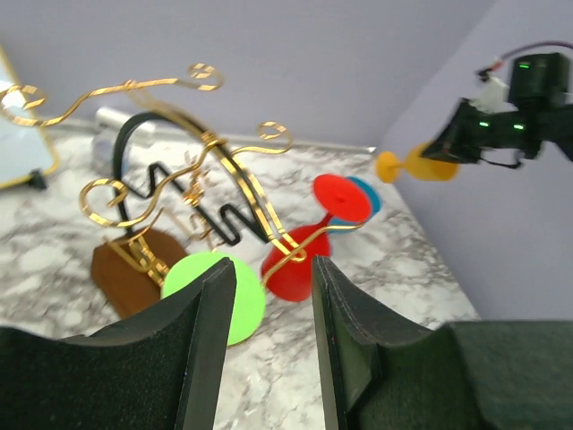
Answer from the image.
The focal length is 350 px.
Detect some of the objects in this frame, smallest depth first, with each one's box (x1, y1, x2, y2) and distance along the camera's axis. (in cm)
green plastic cup: [161, 252, 266, 346], 26.0 cm
red plastic goblet: [261, 174, 372, 302], 45.7 cm
brown wooden base: [91, 228, 187, 319], 48.4 cm
gold metal rack: [0, 64, 318, 286], 50.1 cm
whiteboard: [0, 47, 58, 188], 50.7 cm
blue plastic cup: [329, 176, 383, 234], 62.7 cm

